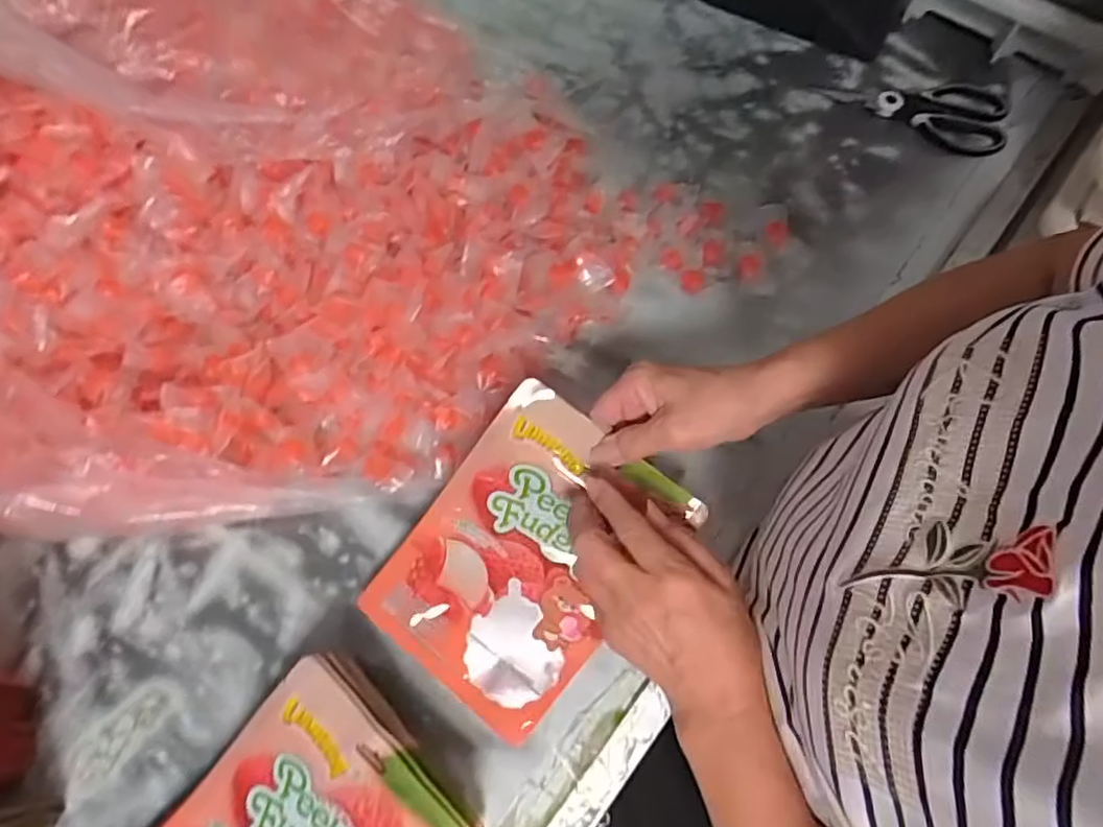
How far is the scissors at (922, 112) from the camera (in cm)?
61.9
